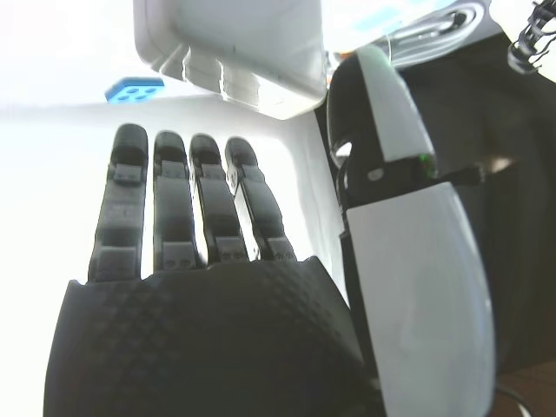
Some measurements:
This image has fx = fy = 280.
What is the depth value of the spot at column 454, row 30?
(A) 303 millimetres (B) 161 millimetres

(A) 303 millimetres

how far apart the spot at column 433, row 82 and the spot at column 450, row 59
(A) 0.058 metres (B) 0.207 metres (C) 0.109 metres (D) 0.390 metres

(A) 0.058 metres

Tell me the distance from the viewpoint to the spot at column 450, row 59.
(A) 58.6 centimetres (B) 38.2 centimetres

(A) 58.6 centimetres

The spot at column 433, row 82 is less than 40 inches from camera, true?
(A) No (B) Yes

(B) Yes

